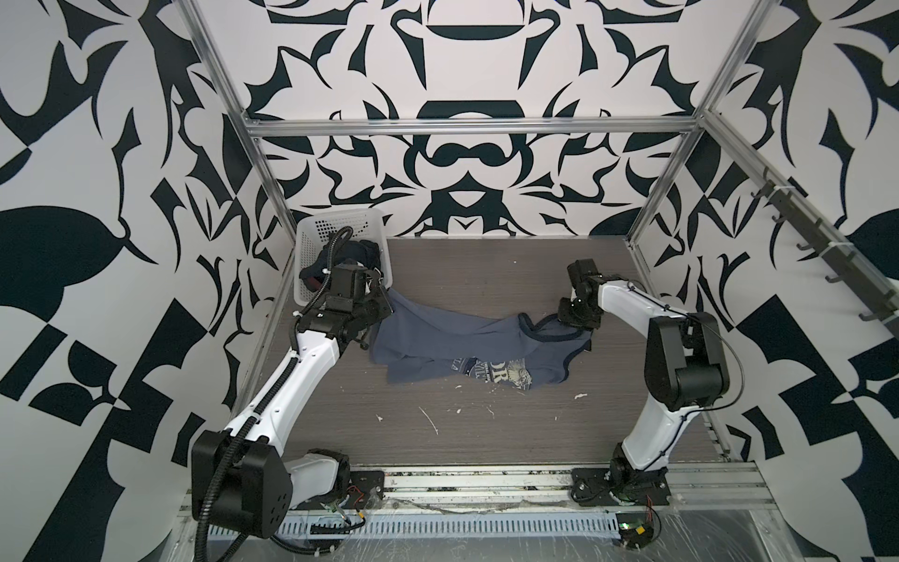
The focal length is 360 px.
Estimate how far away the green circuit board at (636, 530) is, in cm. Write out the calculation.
Actual size ≈ 7.7 cm
Endpoints: (618, 532), (655, 527)
Size in the image = √((655 - 618)² + (532 - 527)²) = 37 px
Depth = focal length · actual size / size in the image = 360 · 7.7 / 37 = 74.9 cm
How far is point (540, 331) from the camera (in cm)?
97.0
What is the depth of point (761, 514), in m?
0.726
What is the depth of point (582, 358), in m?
0.947
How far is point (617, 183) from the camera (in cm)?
112.0
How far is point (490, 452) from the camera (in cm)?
80.9
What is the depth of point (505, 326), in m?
0.959
